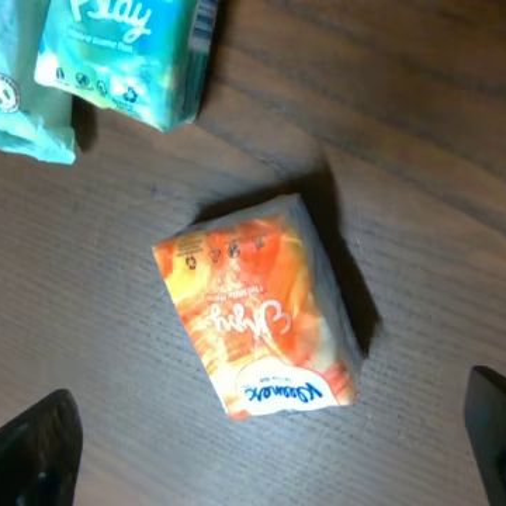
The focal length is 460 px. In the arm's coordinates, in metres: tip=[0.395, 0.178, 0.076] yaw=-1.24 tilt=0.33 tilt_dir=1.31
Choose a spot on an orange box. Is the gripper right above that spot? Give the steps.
Orange box: at (249, 276)
Going straight down, the gripper lands at: (307, 317)
Gap right in the picture ≈ -0.019 m
Gap up in the picture ≈ 0.014 m
Picture right, in the arm's axes = (cos(yaw), sin(yaw)) = (cos(-1.24), sin(-1.24)) = (0.325, -0.946)
Picture up, in the arm's axes = (-sin(yaw), cos(yaw)) = (0.946, 0.325)
Move = gap right × picture right + gap up × picture up = -0.019 × (0.325, -0.946) + 0.014 × (0.946, 0.325) = (0.007, 0.023) m
Target = tip + move = (0.395, 0.178) + (0.007, 0.023) = (0.402, 0.201) m
Distance to move = √(0.007² + 0.023²) = 0.024 m
Lined up (within 0.02 m)? 0.024 ≥ 0.02, so no
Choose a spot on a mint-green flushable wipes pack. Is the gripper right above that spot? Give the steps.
Mint-green flushable wipes pack: at (124, 51)
Going straight down, the gripper lands at: (307, 317)
Gap right in the picture ≈ -0.056 m
Gap up in the picture ≈ 0.083 m
Picture right, in the arm's axes = (cos(yaw), sin(yaw)) = (cos(-1.24), sin(-1.24)) = (0.325, -0.946)
Picture up, in the arm's axes = (-sin(yaw), cos(yaw)) = (0.946, 0.325)
Move = gap right × picture right + gap up × picture up = -0.056 × (0.325, -0.946) + 0.083 × (0.946, 0.325) = (0.060, 0.080) m
Target = tip + move = (0.395, 0.178) + (0.060, 0.080) = (0.455, 0.258) m
Distance to move = √(0.060² + 0.080²) = 0.100 m
Lined up (within 0.02 m)? 0.100 ≥ 0.02, so no
